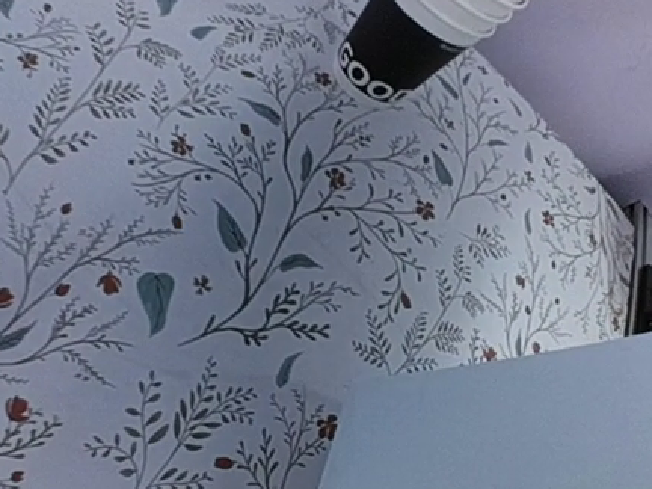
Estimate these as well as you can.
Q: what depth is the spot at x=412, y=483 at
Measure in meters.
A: 0.190 m.
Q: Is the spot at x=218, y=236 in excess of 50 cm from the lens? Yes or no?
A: No.
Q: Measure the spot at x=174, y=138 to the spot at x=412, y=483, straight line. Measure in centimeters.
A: 22.9 cm.
